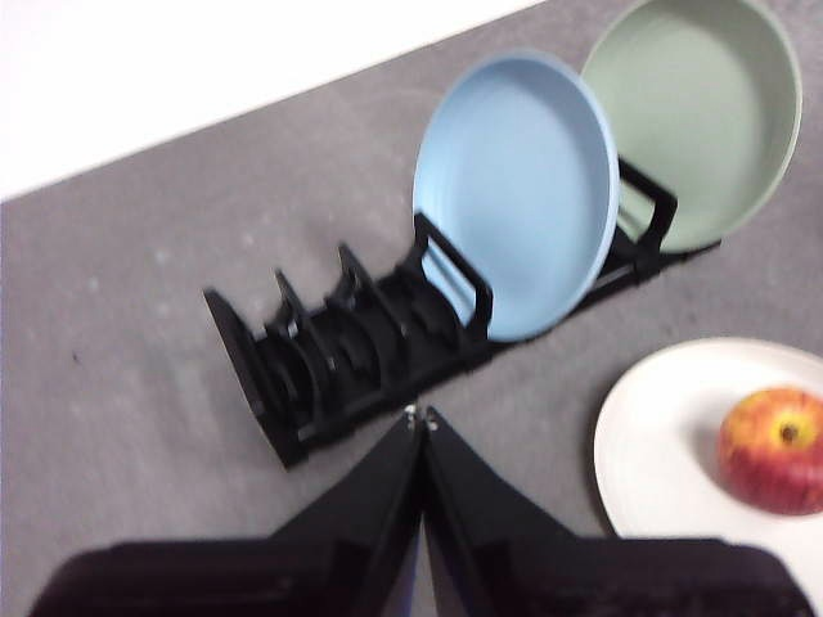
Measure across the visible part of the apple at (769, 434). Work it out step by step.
Real span ≈ 6.9 cm
Edge pixels: (769, 390), (769, 510)
Span in pixels = 510 − 390 = 120 px
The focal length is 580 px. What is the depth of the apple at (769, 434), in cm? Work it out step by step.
Depth = focal length × real span / span in pixels = 580 × 6.9 / 120 = 33.4 cm
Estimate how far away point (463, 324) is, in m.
0.444
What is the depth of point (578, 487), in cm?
38.2
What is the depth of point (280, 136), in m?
0.682
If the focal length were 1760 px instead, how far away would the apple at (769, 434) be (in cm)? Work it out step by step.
Depth = focal length × real span / span in pixels = 1760 × 6.9 / 120 = 101.2 cm
